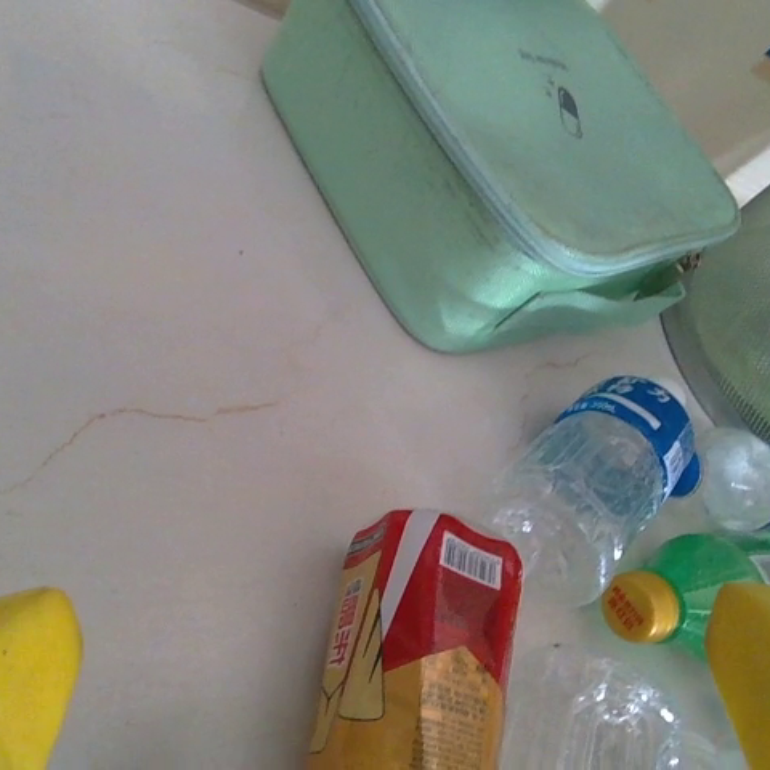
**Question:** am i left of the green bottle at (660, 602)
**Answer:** Yes

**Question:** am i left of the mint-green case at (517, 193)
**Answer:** Yes

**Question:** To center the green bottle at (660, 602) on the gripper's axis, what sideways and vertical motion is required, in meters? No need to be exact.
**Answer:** right 0.12, down 0.13

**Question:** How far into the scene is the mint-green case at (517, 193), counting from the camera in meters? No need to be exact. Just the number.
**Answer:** 0.27

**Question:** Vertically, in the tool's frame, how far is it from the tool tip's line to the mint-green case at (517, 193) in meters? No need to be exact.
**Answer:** up 0.03

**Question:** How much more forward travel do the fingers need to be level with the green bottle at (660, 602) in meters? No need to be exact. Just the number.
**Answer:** 0.13

